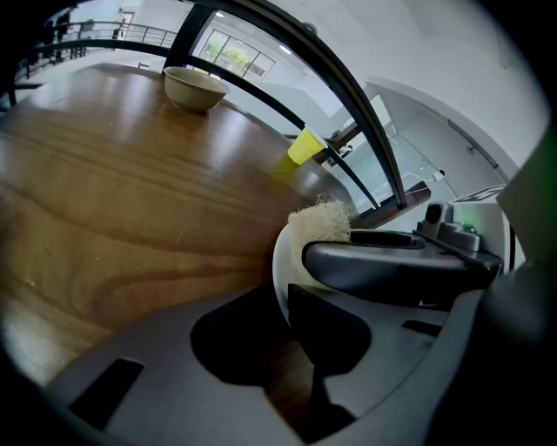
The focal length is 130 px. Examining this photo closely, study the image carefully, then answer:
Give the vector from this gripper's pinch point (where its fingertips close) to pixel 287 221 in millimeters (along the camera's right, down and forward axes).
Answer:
(4, -55, 64)

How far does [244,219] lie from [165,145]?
0.123m

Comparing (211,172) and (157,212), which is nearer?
(157,212)

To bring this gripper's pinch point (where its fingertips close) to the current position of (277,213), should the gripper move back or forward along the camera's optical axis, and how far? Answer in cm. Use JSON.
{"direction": "forward", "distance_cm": 5.8}

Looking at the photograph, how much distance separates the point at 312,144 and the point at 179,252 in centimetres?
29.5

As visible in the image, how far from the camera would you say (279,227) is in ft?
0.523

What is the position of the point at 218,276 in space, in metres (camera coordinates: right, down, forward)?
(-0.046, 0.041, 0.091)

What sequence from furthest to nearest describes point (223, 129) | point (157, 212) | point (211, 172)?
point (223, 129)
point (211, 172)
point (157, 212)

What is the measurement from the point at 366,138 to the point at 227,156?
1.988 ft

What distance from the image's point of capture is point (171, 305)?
0.062m

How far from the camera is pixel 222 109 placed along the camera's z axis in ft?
0.710

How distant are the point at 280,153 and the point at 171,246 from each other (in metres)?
0.270

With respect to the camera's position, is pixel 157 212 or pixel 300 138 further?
pixel 300 138

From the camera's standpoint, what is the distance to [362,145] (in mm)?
3167

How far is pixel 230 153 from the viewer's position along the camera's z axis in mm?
165

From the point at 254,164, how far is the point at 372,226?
1427 mm

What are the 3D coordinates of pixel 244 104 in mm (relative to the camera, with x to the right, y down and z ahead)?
(-406, -1453, 1260)

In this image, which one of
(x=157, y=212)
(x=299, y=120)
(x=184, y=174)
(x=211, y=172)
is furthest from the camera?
(x=299, y=120)

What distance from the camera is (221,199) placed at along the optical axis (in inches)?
4.91

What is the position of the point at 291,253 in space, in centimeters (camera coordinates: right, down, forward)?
(1.4, 3.3, 13.8)

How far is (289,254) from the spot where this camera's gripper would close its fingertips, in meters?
0.033

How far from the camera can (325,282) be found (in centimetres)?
7.4

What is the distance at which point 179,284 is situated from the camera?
7.2cm

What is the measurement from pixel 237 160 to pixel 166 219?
0.122 metres

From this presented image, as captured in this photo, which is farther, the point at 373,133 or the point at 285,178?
the point at 373,133

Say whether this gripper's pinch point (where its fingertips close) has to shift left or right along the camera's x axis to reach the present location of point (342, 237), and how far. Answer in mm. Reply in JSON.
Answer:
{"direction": "right", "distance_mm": 36}

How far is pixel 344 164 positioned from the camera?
22.42 inches
